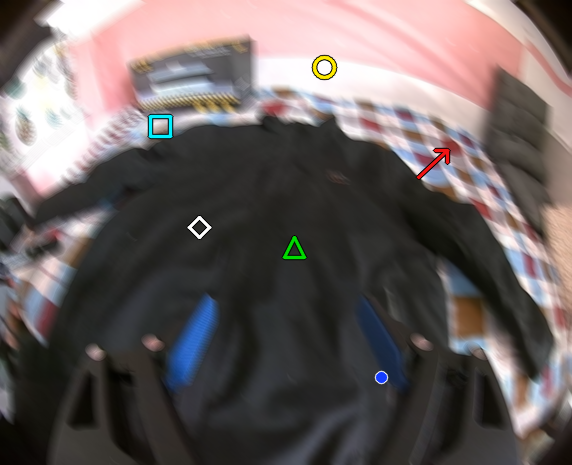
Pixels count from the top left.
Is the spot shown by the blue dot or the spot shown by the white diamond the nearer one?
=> spot shown by the blue dot
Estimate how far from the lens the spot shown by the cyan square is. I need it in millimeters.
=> 550
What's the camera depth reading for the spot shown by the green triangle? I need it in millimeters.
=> 248
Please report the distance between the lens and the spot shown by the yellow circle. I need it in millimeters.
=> 597
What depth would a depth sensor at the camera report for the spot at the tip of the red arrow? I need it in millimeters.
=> 533
